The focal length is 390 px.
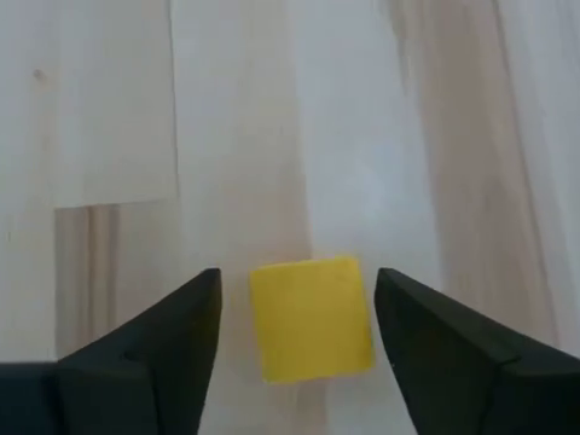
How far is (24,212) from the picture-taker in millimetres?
135

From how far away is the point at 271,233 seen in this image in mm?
137

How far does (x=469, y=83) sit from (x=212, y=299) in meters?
0.123

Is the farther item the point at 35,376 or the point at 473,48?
the point at 473,48

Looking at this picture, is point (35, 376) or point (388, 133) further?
point (388, 133)

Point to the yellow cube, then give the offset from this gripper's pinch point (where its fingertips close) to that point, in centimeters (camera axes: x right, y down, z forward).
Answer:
(312, 317), offset (0.3, 0.7, -0.3)

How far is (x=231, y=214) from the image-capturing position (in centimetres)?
13.8

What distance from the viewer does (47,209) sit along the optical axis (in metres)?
0.136

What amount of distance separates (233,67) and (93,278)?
92 millimetres

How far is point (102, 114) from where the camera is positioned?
5.59 inches

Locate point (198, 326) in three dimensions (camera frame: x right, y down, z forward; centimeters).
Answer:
(-1.9, 2.3, 8.0)

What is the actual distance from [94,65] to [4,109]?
0.038 meters

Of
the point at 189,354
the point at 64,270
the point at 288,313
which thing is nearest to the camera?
the point at 189,354

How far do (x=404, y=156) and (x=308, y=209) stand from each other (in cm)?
3.9

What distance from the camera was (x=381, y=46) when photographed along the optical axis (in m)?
0.150

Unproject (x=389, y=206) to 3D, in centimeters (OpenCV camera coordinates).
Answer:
(3.5, -0.4, 14.0)

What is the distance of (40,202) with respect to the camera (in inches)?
5.36

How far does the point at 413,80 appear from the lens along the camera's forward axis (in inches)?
5.83
